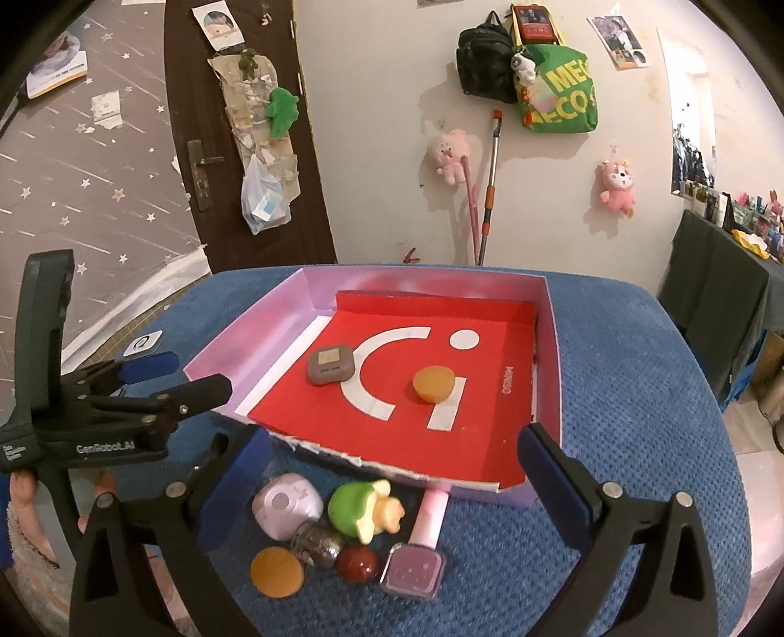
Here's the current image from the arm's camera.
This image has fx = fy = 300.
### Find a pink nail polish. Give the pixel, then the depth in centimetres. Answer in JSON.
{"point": [416, 569], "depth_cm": 13.8}

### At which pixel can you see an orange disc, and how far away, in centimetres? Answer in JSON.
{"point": [433, 385], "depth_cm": 26.2}

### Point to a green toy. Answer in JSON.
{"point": [357, 510]}

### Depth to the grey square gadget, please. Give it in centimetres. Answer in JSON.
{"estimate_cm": 29.7}

